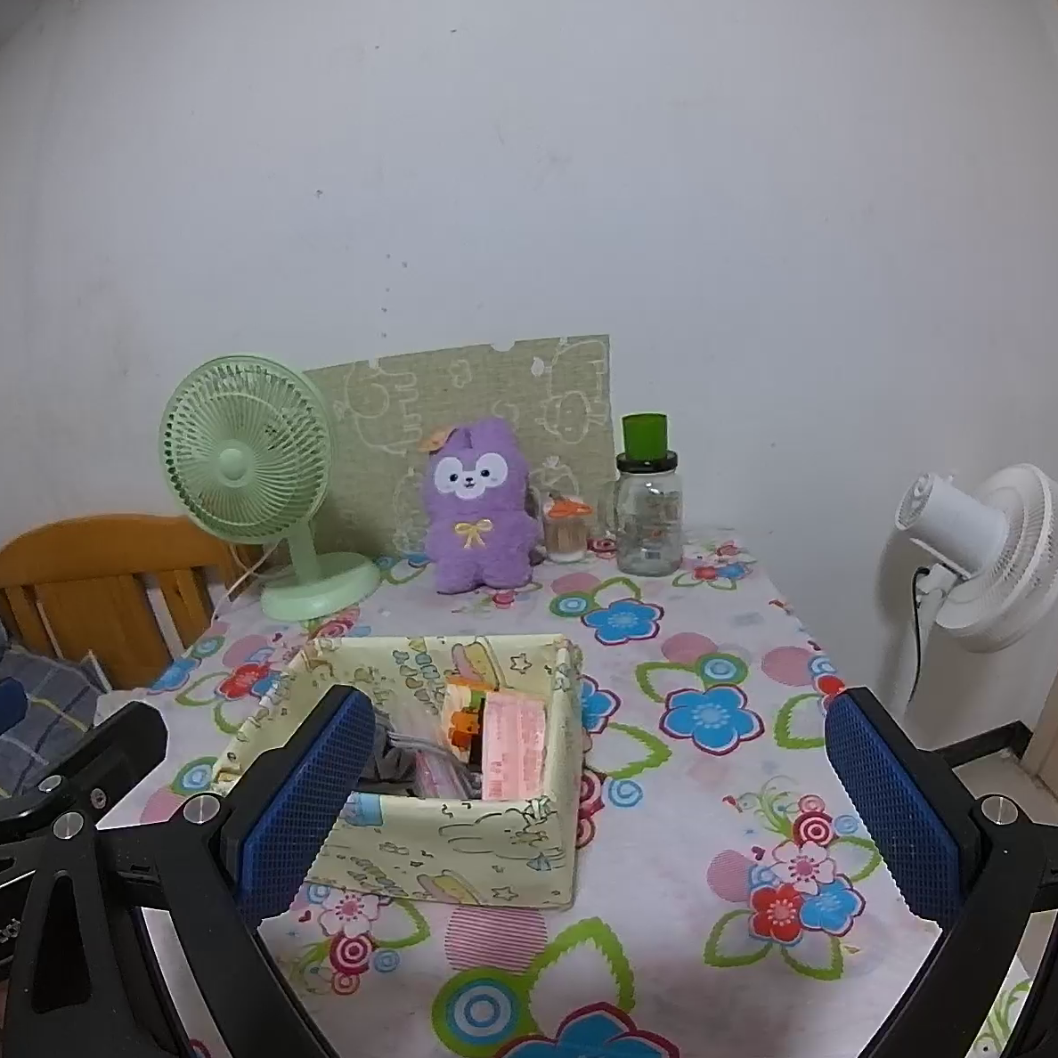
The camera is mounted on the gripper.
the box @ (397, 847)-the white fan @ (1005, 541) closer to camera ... The box.
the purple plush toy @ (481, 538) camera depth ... 64.6 cm.
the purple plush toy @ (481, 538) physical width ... 12.7 cm.
